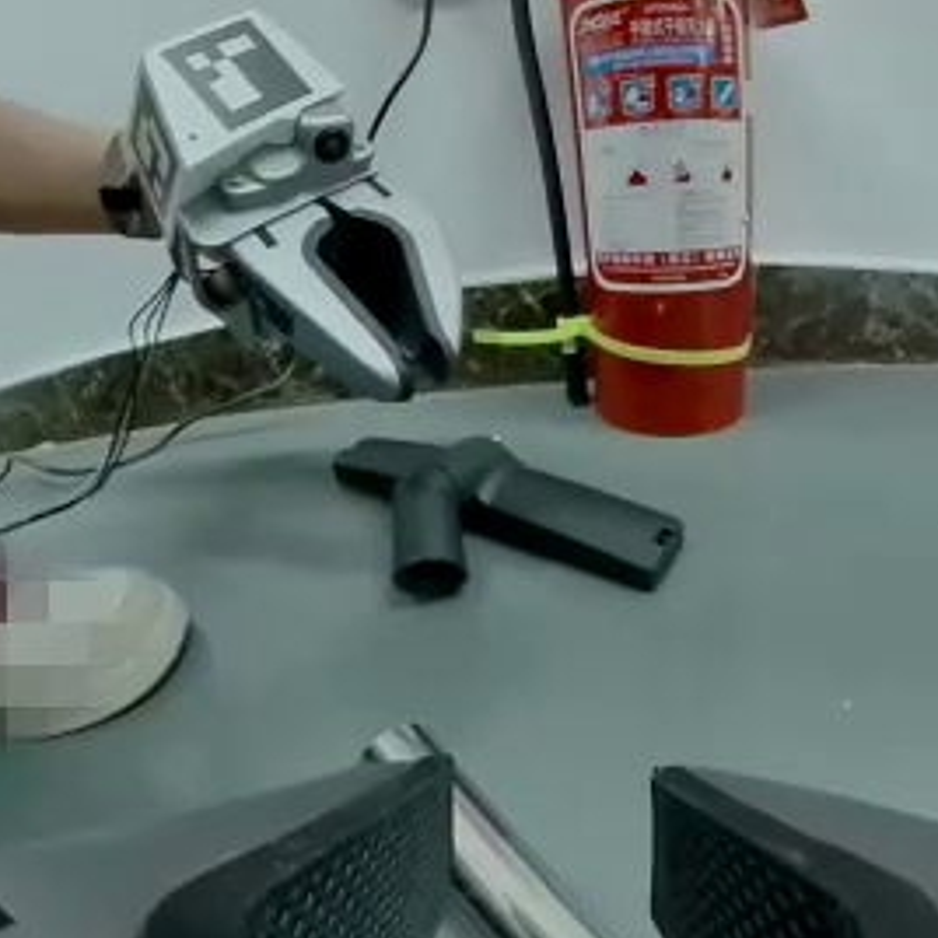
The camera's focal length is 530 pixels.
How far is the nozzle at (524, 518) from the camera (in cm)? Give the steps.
Physical span ≈ 15.8 cm
Opposite edges: (390, 518), (673, 518)
Apparent span = 673 − 390 = 283 px
Distance from the camera = focal length × physical span ÷ apparent span = 530 × 15.8 ÷ 283 = 29.6 cm
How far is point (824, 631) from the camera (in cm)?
24.1
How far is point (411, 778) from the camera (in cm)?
10.0
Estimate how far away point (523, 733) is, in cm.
21.3
